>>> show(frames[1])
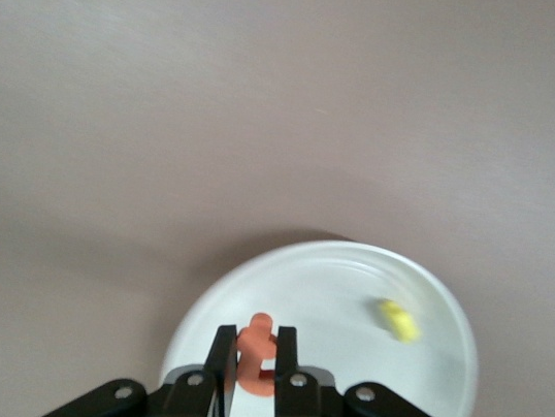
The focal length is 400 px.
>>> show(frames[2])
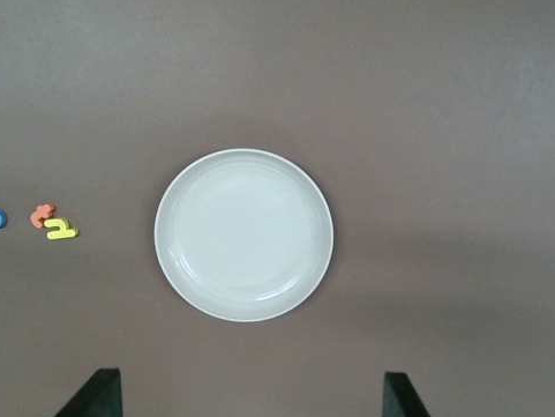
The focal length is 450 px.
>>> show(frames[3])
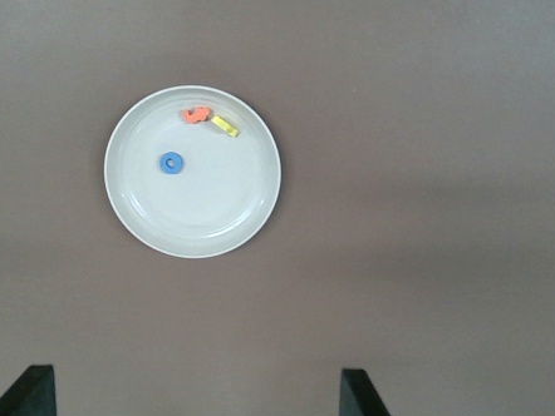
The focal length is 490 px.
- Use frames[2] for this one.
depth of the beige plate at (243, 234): 51.6cm
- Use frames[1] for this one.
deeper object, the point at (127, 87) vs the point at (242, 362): The point at (127, 87)
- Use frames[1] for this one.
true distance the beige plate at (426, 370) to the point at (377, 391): 18.9cm
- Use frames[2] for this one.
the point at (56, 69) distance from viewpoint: 49.5cm
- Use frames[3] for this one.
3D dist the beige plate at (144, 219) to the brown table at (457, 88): 38.7cm
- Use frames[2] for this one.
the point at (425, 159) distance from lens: 50.0cm
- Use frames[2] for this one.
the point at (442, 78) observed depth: 48.4cm
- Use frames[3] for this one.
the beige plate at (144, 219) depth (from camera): 56.7cm
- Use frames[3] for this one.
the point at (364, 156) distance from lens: 57.3cm
